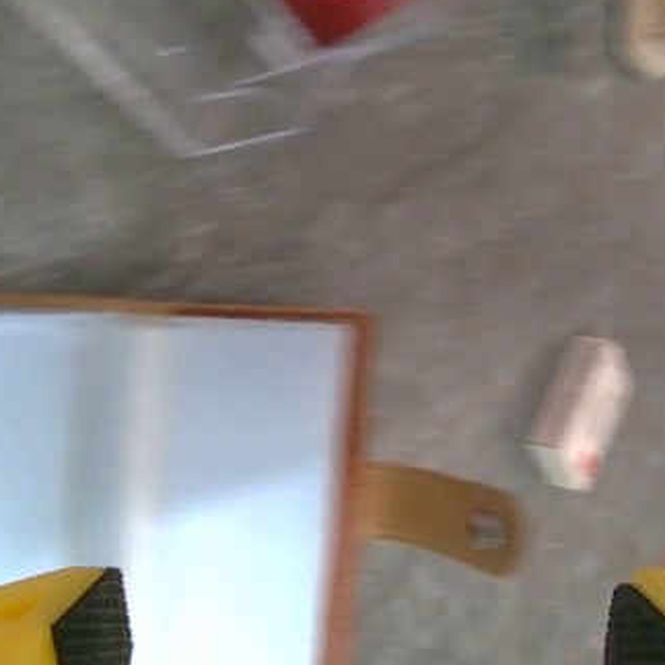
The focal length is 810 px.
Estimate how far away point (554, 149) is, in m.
0.310
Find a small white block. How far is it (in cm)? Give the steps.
Pixel: (587, 396)
Endpoints: (552, 482), (610, 341)
Size in pixels = √((610 − 552)² + (482 − 341)²) = 152 px
Real size ≈ 6.2 cm
Distance = focal length × real size ÷ size in pixels = 810 × 6.2 ÷ 152 = 33.0 cm
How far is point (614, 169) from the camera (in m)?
0.353
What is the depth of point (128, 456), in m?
0.161
